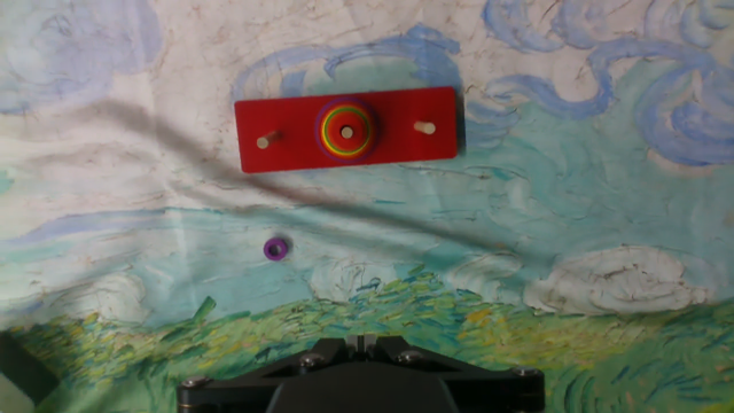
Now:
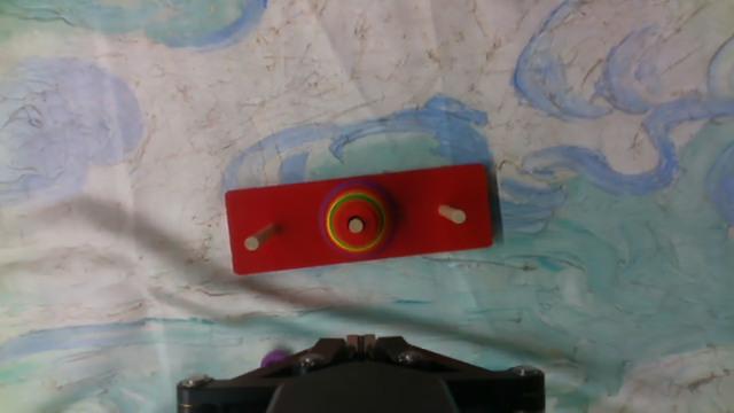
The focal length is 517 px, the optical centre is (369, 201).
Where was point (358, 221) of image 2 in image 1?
[349, 129]
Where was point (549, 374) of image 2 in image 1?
[493, 260]
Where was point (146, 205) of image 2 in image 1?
[165, 110]
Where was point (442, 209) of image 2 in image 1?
[417, 124]
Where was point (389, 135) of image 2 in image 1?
[375, 59]
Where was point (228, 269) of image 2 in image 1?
[237, 168]
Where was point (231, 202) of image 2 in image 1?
[239, 111]
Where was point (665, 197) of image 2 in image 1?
[600, 122]
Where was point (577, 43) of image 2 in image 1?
out of view
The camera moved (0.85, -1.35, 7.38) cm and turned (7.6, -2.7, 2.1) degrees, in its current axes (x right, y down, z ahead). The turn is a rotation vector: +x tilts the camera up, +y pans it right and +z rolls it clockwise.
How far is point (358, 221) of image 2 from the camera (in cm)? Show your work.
Match in image 1: (349, 129)
Lens distortion: small
Corrected for the turn = (349, 129) rotated by (-7.6, 2.7, -2.1) degrees = (372, 198)
Shift in y = 198 - 221 = -23 px
Pixels from centre = 198 - 201 = -3 px
Depth = (focal length * move down - pixels from centre * move ahead) / shift = (517 * (-1.35) - (-3) * 7.38) / (-23) = (-697.95 - (-22.14)) / (-23) = -675.81 / (-23) = 29.4 cm
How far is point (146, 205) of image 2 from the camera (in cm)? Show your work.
Match in image 1: (165, 110)
Lens distortion: small
Corrected for the turn = (165, 110) rotated by (-7.6, 2.7, -2.1) degrees = (193, 187)
Shift in x = 193 - 146 = 47 px
Pixels from centre = 193 - 369 = -176 px
Depth = (focal length * move right - pixels from centre * move ahead) / shift = (517 * 0.85 - (-176) * 7.38) / 47 = (439.45 - (-1298.88)) / 47 = 1738.33 / 47 = 37.0 cm
